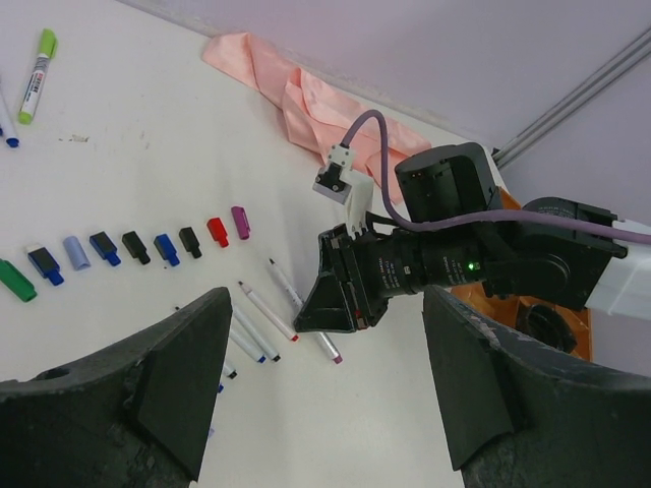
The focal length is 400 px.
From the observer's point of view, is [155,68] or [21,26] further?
[155,68]

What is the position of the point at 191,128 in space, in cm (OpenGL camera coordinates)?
(-17.7, 14.6, -50.2)

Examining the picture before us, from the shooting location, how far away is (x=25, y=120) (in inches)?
15.23

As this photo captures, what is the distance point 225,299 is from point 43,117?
0.396 m

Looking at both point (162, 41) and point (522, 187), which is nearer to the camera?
point (162, 41)

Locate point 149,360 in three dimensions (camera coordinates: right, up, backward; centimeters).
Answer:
(-3.8, -2.5, -8.3)

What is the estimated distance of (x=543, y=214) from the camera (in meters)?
0.283

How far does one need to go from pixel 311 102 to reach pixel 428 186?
381mm

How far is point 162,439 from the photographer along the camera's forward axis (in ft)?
0.288

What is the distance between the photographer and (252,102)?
23.31 inches

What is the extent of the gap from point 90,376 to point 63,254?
1.106ft

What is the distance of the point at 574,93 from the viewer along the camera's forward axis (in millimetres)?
864

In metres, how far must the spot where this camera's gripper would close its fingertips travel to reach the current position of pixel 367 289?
0.217

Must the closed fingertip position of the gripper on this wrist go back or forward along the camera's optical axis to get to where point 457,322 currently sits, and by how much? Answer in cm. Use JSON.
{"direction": "back", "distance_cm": 4.1}

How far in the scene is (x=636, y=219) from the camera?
29.87 inches

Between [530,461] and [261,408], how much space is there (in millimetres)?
340

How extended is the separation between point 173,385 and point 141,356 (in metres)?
0.014

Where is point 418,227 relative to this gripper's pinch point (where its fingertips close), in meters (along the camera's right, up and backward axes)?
(0.073, 0.032, -0.174)

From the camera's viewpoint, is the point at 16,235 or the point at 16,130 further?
the point at 16,130

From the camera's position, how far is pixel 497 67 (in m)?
0.775

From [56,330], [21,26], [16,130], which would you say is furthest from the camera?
[21,26]

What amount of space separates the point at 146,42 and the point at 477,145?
1.564ft

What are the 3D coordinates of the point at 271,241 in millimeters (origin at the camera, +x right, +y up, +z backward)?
(-73, 2, -479)

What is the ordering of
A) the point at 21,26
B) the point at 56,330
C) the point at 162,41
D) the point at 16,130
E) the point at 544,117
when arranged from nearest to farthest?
1. the point at 56,330
2. the point at 16,130
3. the point at 21,26
4. the point at 162,41
5. the point at 544,117

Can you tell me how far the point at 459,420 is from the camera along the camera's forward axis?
0.108 meters

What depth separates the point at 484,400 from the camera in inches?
3.56

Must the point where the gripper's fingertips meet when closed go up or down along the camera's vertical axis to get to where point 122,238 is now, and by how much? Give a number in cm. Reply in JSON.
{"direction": "up", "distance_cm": 2.4}
